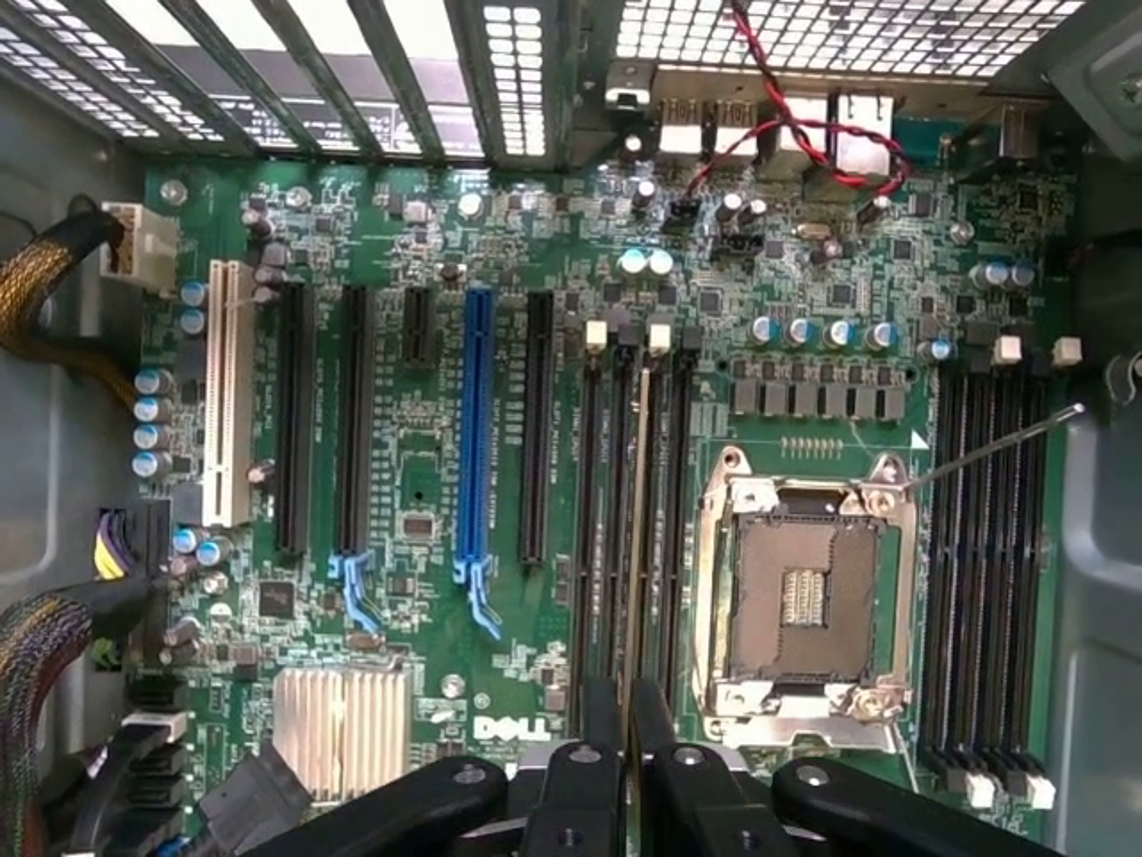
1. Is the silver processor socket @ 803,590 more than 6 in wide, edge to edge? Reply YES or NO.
NO
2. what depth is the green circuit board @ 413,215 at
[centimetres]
23.9 cm
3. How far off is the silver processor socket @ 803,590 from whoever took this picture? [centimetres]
24.6 cm
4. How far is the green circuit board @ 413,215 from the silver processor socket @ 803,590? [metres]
0.188 m
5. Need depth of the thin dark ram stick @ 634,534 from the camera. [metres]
0.241 m
